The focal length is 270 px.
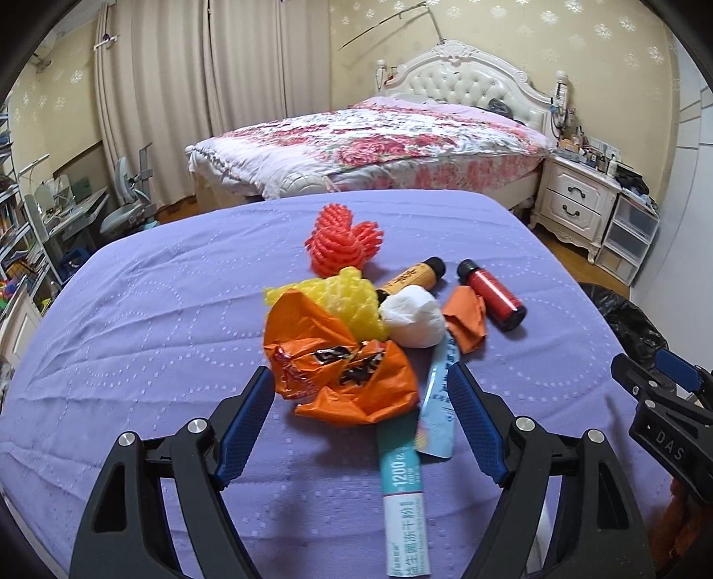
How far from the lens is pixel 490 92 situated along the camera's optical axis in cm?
149.1

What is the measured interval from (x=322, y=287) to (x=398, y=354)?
6.0 centimetres

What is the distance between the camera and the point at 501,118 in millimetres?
1281

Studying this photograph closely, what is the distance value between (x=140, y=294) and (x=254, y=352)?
0.629 ft

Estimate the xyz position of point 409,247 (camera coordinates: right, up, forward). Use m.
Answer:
(0.050, 0.053, 0.272)

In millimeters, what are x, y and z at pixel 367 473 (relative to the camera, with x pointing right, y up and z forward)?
(4, -91, 122)

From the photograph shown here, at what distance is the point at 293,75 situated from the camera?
2.106 m

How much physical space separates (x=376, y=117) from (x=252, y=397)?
167.7 cm

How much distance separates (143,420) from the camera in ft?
0.442

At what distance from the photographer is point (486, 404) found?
0.082 meters

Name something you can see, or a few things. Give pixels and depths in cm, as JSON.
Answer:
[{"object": "purple-clothed bench", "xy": [133, 320], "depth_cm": 20.7}, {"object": "crumpled orange plastic bag", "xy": [343, 370], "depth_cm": 13.2}, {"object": "teal sachet", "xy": [438, 400], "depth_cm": 14.2}]

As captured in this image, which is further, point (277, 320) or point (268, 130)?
point (268, 130)

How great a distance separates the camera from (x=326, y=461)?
0.128m

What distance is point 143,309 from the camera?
220mm

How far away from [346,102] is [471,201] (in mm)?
3243

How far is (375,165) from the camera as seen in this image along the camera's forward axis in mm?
588

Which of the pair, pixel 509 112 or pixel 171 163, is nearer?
pixel 509 112

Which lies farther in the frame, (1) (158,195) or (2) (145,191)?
(1) (158,195)
